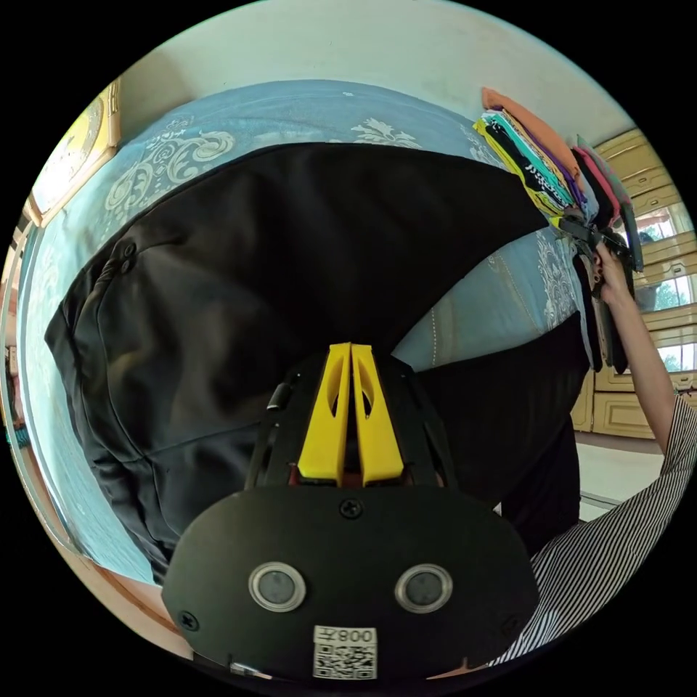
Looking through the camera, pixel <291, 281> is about 0.18 m away.
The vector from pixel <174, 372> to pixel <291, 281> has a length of 0.15 m.
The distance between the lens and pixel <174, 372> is 0.15 m.
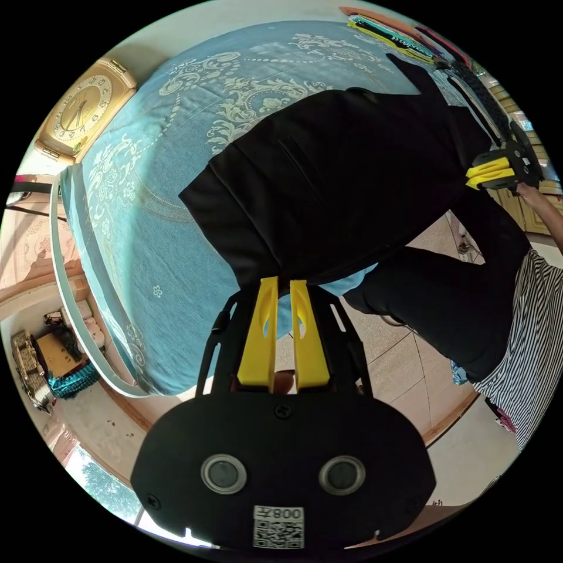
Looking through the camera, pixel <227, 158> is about 0.21 m away.
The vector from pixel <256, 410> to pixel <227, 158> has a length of 0.31 m.
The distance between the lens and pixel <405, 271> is 0.25 m.
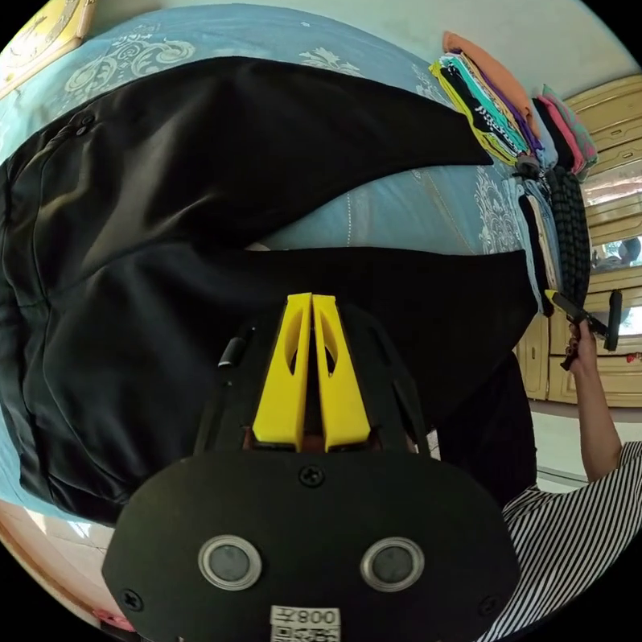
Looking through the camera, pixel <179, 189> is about 0.17 m away.
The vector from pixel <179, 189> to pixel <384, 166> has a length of 0.29 m.
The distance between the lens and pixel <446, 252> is 0.35 m.
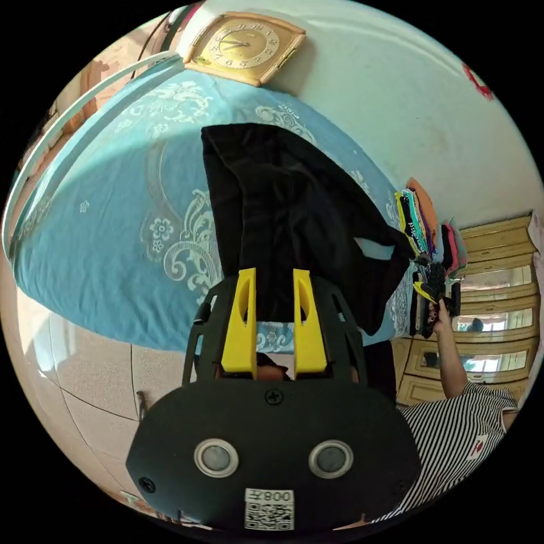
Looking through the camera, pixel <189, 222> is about 0.26 m away.
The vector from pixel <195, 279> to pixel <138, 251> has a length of 0.12 m.
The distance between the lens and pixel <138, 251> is 0.21 m.
